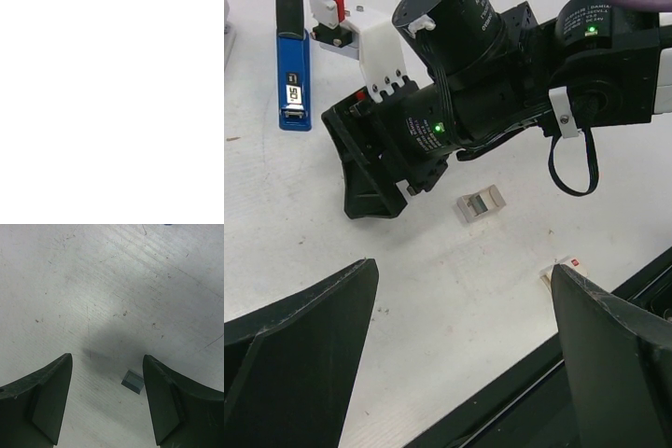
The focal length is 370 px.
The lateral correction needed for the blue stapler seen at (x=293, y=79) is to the left.
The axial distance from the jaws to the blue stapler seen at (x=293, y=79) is 275 millimeters.
